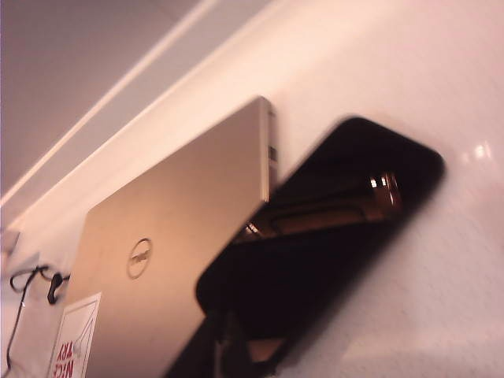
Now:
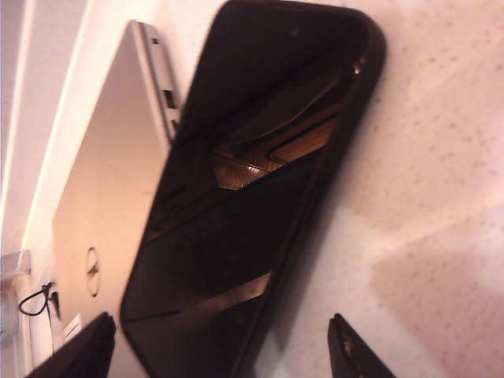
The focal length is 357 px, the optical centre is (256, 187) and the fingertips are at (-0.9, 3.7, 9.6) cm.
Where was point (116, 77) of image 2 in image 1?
[233, 126]
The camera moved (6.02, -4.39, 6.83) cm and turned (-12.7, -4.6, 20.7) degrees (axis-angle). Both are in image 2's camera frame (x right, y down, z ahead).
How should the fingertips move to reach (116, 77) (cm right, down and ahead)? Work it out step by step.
Match in image 1: (233, 126)
Lens distortion: small
Corrected for the turn = (233, 126) rotated by (12.7, 4.6, -20.7) degrees = (225, 50)
Disparity in x = 225 - 116 = 109 px
Pixels from centre = 225 - 256 = -31 px
Depth = (focal length · move right - pixels from centre · move ahead) / disparity = (357 · 6.02 - (-31) · 6.83) / 109 = (2149.14 - (-211.73)) / 109 = 2360.87 / 109 = 21.7 cm
Right of the camera = (x - centre x) · depth / focal length = (116 - 256) · 21.7 / 357 = -8.5 cm
Down from the camera = (y - centre y) · depth / focal length = (77 - 187) · 21.7 / 357 = -6.7 cm
Offset = (right, down, depth) - fingertips = (-8.5, -6.7, 21.7) - (-0.9, 3.7, 9.6) = (-7.6, -10.4, 12.1) cm
Between the fingers? no
